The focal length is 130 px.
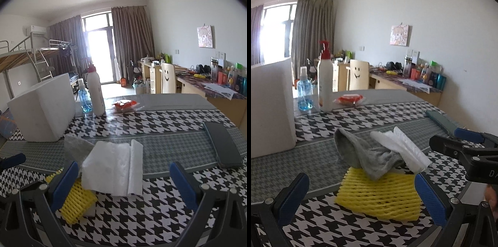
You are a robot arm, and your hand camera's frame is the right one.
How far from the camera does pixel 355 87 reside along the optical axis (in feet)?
4.268

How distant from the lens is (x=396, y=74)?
1.230 metres

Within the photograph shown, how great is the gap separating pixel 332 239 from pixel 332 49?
3937 millimetres

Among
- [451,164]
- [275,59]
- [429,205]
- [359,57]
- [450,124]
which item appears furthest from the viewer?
[275,59]

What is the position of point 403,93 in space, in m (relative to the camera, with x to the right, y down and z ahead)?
(0.155, -0.162, 0.650)

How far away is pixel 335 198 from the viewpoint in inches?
5.65

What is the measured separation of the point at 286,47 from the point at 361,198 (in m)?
3.975

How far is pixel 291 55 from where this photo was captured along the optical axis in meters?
2.535

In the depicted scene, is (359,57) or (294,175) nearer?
(294,175)

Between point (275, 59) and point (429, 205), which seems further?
point (275, 59)

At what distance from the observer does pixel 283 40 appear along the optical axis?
226.6cm

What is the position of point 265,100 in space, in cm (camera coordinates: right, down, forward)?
(-15.6, -3.9, 13.3)

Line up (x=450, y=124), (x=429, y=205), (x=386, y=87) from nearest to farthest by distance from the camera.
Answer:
(x=429, y=205)
(x=450, y=124)
(x=386, y=87)

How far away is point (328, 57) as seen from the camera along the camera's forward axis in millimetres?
284

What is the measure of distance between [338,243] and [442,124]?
1.334 feet

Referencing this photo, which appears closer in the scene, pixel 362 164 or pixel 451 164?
pixel 362 164

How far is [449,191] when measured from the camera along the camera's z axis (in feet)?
0.577

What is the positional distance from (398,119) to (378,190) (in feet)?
0.827

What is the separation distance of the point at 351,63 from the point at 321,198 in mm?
1340

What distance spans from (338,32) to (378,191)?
3.652 m

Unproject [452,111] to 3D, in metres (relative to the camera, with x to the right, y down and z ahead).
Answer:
(0.753, -0.134, 1.067)

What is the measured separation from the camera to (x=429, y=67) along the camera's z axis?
110.7cm

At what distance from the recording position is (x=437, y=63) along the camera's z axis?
108.3cm
